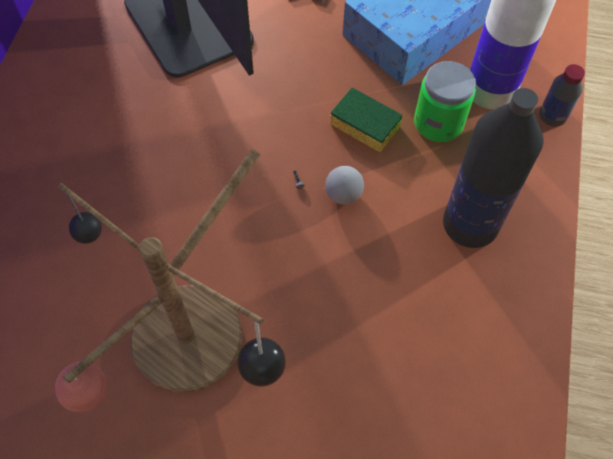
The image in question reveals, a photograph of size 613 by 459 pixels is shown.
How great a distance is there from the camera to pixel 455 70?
114.3 cm

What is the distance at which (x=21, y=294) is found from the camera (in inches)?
42.72

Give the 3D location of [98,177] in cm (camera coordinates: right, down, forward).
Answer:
(-33.2, -8.4, 118.0)

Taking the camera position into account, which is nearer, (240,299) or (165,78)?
(240,299)

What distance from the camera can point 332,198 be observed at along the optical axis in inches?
44.56

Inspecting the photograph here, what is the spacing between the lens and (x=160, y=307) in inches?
41.83

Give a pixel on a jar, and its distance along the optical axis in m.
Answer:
[444,101], 1.123 m

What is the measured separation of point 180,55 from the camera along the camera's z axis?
128.5 centimetres

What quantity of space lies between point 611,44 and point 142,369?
1.871 meters

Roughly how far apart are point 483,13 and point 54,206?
79.5 cm

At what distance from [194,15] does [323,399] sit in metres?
0.728

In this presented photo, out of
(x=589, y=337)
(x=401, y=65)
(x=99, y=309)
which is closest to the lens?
(x=99, y=309)

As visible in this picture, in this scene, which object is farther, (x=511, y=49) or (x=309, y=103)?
(x=309, y=103)

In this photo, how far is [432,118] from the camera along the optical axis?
45.87 inches

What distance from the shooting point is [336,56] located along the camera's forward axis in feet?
4.263

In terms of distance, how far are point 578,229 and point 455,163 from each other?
3.021 feet

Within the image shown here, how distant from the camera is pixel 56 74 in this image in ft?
4.186

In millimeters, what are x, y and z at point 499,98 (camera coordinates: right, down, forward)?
(318, -217, 1223)
